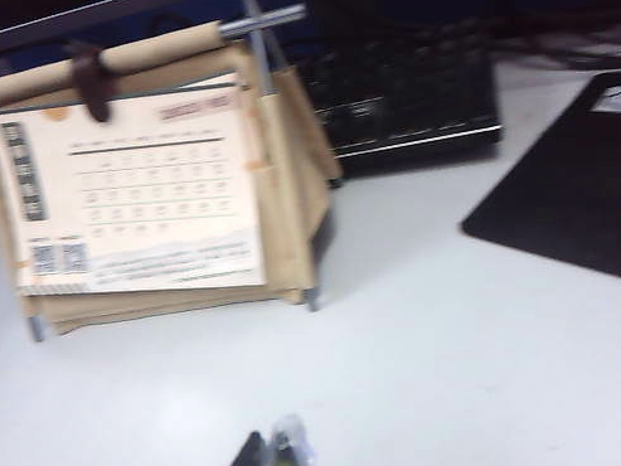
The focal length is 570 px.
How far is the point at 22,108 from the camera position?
336 mm

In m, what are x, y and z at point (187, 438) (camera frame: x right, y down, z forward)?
(-0.059, 0.099, 0.281)

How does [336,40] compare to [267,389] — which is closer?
[267,389]

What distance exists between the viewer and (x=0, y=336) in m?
0.396

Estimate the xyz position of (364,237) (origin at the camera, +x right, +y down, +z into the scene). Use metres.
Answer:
(0.035, 0.003, 0.365)

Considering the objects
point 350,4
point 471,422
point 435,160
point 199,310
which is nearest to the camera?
point 471,422

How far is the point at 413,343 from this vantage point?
0.936ft

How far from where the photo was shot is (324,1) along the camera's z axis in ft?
1.592

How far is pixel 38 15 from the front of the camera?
49.3 cm

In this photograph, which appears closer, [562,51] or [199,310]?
[199,310]

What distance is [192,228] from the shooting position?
0.328m

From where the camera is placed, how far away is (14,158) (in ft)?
1.145

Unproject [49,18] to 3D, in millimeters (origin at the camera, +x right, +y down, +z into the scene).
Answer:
(-224, -185, 493)

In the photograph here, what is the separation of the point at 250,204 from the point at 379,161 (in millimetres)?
125

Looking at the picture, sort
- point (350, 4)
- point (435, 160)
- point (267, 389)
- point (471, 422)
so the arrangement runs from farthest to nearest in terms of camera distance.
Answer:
point (350, 4) > point (435, 160) > point (267, 389) > point (471, 422)

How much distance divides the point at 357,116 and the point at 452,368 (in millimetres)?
218

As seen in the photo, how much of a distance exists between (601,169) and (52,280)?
0.342 meters

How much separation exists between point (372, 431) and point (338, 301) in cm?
8.7

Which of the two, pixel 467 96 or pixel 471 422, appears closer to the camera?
pixel 471 422

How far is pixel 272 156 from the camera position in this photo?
308mm

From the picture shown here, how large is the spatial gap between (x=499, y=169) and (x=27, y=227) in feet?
0.995

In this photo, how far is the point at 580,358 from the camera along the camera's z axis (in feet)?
0.827

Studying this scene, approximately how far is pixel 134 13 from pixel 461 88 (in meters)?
0.277
